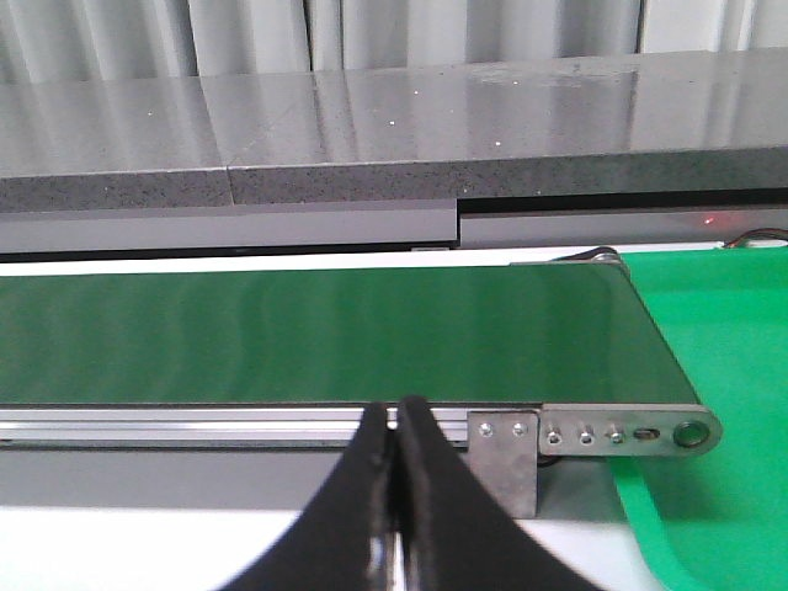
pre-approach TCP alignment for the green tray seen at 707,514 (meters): right 0.156 / down 0.147
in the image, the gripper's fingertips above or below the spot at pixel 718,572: above
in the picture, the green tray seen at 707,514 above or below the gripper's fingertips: below
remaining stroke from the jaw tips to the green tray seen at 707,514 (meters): 0.151
